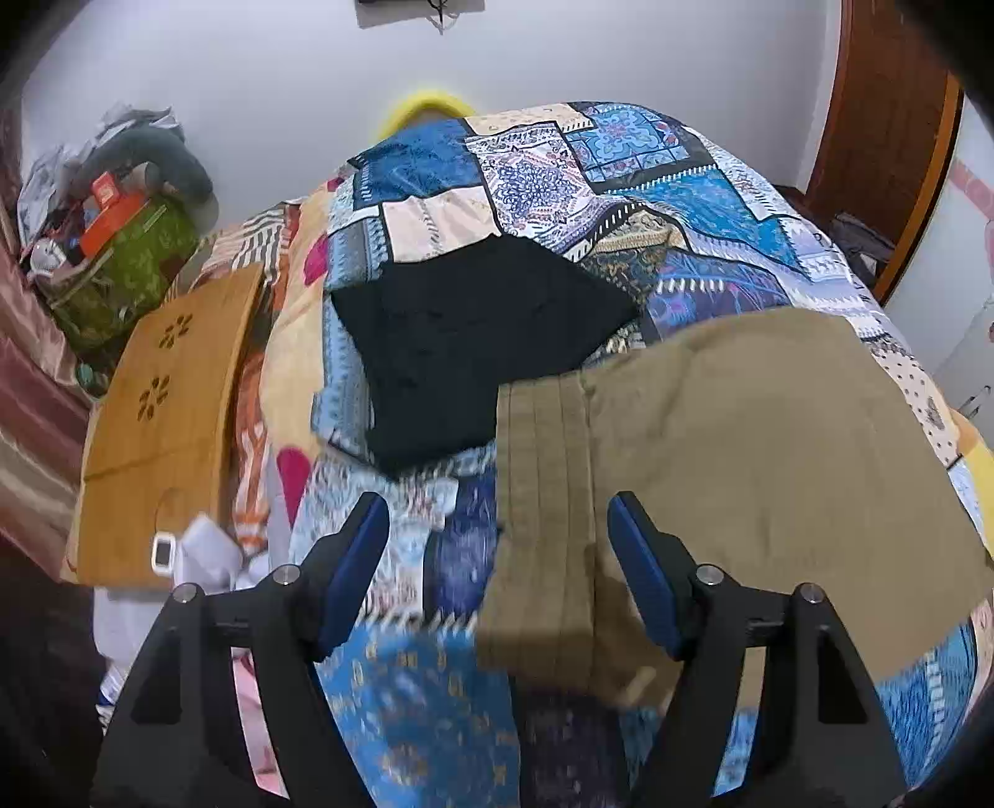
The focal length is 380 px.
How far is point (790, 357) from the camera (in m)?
0.19
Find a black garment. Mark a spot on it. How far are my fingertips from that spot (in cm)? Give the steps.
Where the fingertips would meet: at (499, 500), depth ≈ 13.1 cm
Black garment: at (443, 329), depth ≈ 37.6 cm
Forward = object depth - fingertip depth = 37.6 - 13.1 = 24.5 cm
Right of the fingertips ≈ -5.6 cm
Down from the fingertips ≈ -10.6 cm
Distance = √(forward² + right² + down²) = √(24.5² + (-5.6)² + (-10.6)²) = 27.3 cm
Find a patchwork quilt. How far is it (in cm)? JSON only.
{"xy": [633, 164], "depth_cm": 51.4}
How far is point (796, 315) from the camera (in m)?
0.26
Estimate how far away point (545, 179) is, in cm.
52.0
